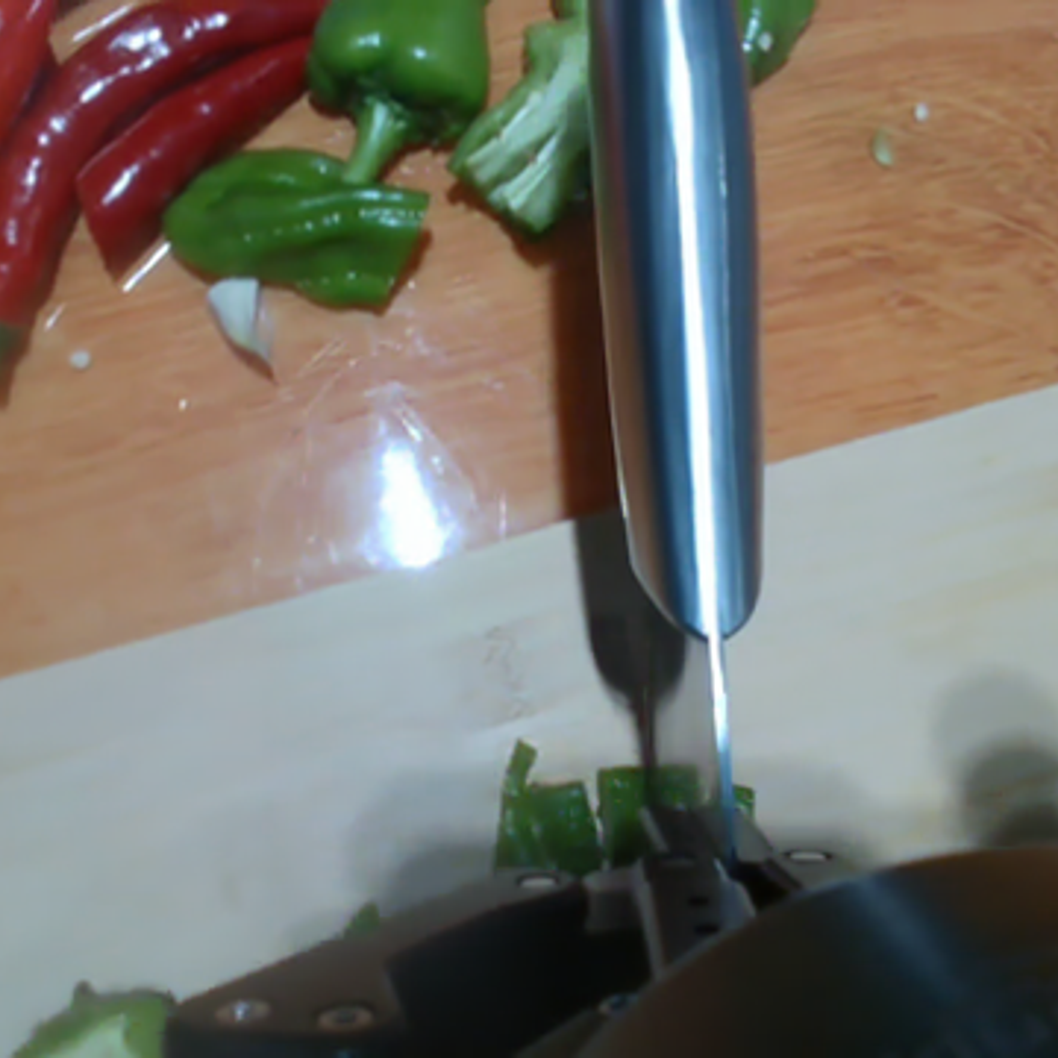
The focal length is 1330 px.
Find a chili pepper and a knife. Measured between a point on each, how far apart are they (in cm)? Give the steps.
Chili pepper: at (401, 48), depth ≈ 27.5 cm
Knife: at (668, 89), depth ≈ 20.0 cm
Offset across the image ≈ 5.5 cm
Depth offset = 27.5 - 20.0 = 7.5 cm
Distance = sqrt(offset across the image^2 + depth offset^2) = sqrt(5.5^2 + 7.5^2) = 9.3 cm
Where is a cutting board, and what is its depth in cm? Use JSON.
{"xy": [127, 818], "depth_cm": 25.9}
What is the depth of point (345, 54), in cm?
27.6
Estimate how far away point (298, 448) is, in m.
0.286
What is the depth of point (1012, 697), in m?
0.268
